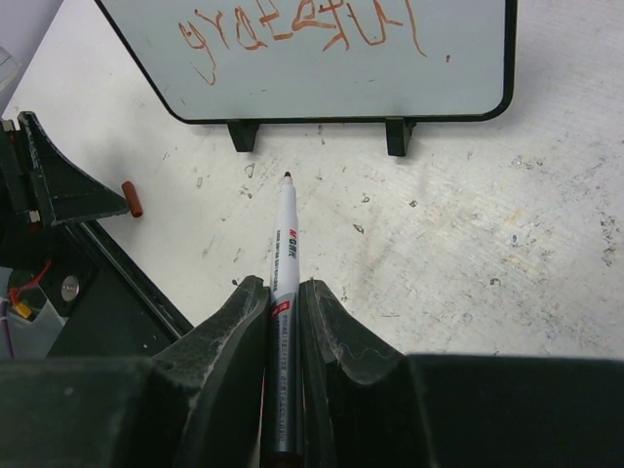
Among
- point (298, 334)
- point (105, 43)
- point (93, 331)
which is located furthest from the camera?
point (105, 43)

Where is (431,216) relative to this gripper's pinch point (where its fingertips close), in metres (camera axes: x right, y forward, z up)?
(0.095, 0.159, 0.030)

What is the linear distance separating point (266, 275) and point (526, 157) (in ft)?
0.697

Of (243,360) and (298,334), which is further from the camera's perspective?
(298,334)

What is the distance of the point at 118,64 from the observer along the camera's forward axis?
0.512m

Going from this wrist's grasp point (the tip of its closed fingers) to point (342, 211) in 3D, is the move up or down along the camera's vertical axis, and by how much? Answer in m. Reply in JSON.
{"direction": "up", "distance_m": 0.036}

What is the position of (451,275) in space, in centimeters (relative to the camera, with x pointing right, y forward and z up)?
(9.5, 29.4, -2.8)

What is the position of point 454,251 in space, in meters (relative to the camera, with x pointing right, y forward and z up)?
(0.098, 0.296, -0.012)

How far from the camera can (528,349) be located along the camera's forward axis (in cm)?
26.6

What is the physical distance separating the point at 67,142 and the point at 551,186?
1.771 ft

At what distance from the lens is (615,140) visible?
0.878 ft

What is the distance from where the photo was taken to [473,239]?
29.3 centimetres

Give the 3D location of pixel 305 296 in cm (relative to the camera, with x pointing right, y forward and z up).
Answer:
(-0.2, 11.8, -1.8)

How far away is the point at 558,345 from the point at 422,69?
0.617 feet

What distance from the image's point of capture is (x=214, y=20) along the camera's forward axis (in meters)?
0.300

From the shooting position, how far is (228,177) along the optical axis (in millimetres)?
397

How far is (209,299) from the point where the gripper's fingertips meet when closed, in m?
0.249

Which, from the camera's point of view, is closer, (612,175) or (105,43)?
(612,175)

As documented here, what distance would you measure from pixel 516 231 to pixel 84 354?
0.423 m

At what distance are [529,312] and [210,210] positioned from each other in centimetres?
27.6

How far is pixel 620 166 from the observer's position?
0.866 ft

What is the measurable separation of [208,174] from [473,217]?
0.245 m

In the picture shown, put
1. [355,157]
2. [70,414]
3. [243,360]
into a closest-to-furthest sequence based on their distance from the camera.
[70,414], [243,360], [355,157]

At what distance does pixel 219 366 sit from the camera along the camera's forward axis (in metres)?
0.069

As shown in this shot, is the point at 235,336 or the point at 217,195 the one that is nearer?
the point at 235,336

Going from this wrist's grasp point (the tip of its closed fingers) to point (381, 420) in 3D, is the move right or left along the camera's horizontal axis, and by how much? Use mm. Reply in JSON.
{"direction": "right", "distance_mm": 17}

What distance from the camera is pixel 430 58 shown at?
26.2 cm
